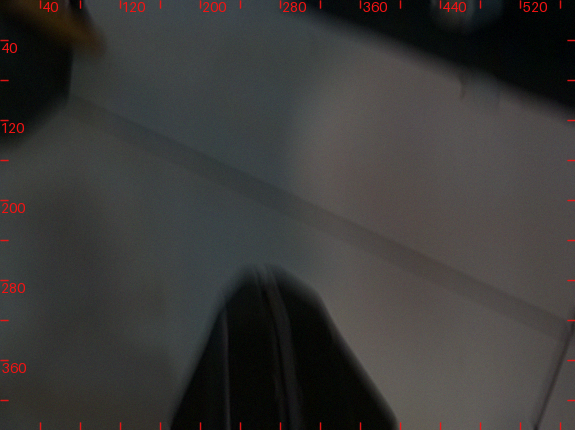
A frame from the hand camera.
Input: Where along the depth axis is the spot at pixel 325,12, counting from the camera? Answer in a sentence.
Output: From the viewpoint of this photo, the spot at pixel 325,12 is 0.669 m away.
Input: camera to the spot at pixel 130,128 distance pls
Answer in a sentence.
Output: The spot at pixel 130,128 appears at a camera distance of 0.628 m.
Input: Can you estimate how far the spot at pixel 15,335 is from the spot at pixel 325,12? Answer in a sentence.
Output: The actual distance between the spot at pixel 325,12 and the spot at pixel 15,335 is close to 0.468 m.
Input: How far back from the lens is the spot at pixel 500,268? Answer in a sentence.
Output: The distance from the camera to the spot at pixel 500,268 is 0.605 m.
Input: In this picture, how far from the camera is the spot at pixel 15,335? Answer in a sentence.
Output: The estimated depth of the spot at pixel 15,335 from the camera is 0.562 m.
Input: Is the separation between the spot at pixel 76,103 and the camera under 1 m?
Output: yes
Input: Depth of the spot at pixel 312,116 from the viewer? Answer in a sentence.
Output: The distance from the camera to the spot at pixel 312,116 comes out to 0.633 m.
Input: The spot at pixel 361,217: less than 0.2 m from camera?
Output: no
